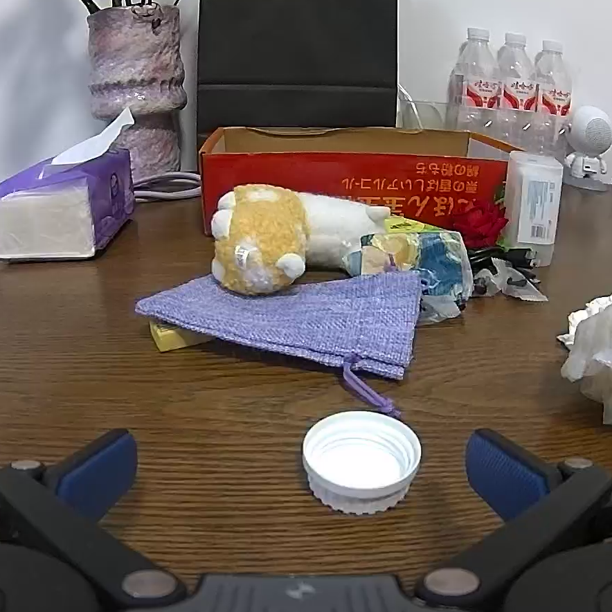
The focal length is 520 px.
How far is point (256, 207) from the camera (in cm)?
31.6
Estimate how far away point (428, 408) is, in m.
0.219
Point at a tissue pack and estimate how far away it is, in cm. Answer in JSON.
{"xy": [60, 208], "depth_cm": 36.5}
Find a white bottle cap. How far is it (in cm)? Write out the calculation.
Pixel: (362, 461)
Edges: (302, 463), (419, 463)
Apparent size = 419 − 302 = 117 px
Actual size ≈ 4.0 cm
Distance = focal length × actual size ÷ apparent size = 520 × 4.0 ÷ 117 = 17.8 cm
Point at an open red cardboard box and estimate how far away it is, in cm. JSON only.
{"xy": [347, 178], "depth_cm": 42.0}
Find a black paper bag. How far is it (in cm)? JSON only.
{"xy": [298, 35], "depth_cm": 58.3}
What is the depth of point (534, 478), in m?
0.099
